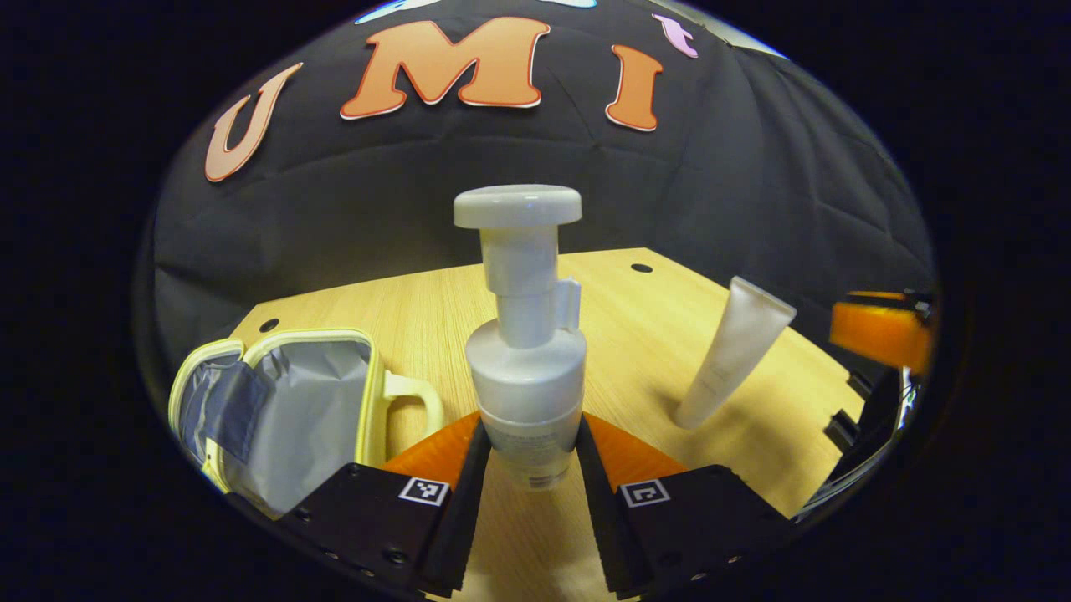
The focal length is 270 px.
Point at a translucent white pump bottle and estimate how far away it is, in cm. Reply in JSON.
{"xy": [525, 349], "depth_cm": 9.1}
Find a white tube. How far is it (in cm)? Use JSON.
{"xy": [756, 316], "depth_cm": 15.1}
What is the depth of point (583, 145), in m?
0.492
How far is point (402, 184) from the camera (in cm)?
42.6
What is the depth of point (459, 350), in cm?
35.5
